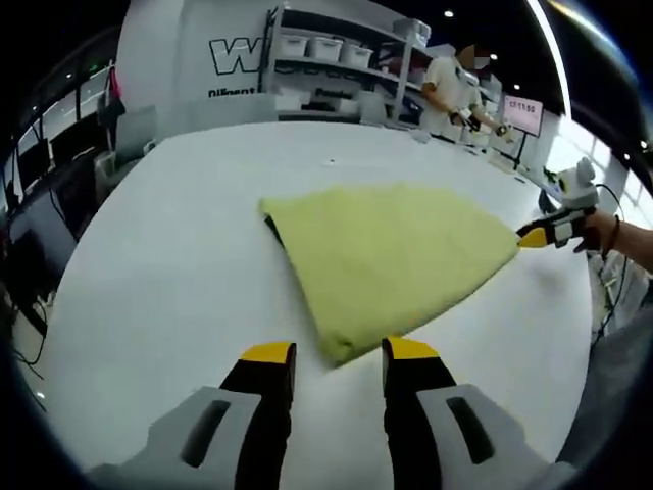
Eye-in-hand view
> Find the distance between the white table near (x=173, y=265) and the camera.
0.165 m.
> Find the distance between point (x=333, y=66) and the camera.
1.910 m.
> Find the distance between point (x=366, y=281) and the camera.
0.178 m.
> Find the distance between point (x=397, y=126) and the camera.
1.970 m.
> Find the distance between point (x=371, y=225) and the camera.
0.244 m.
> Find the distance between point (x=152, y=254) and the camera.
0.170 m.
